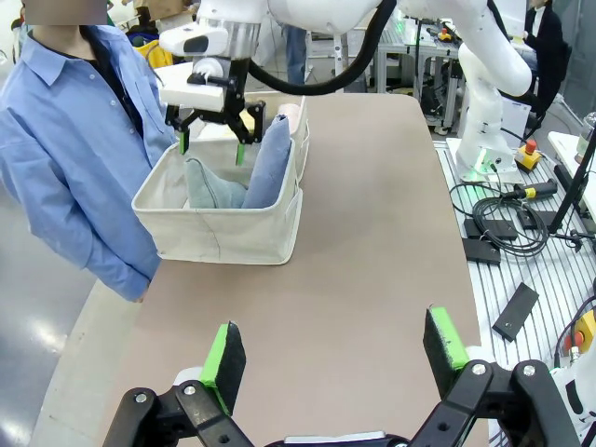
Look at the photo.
Pixel (185, 203) is how far from the camera, in cm? Leave out the unit. 74.8
Less than 130 cm from the camera: is that where pixel (529, 329) is? Yes
depth check: pixel (576, 203) beyond pixel (273, 216)? Yes
Give me the depth of pixel (540, 409). In cm, please. Leave out the unit. 6.0
